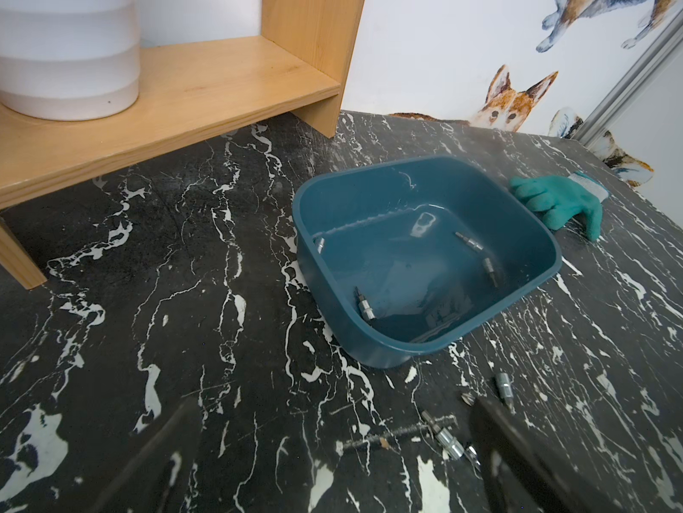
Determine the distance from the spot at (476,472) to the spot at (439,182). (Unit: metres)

0.268

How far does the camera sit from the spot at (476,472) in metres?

0.205

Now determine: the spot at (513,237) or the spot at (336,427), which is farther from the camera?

spot at (513,237)

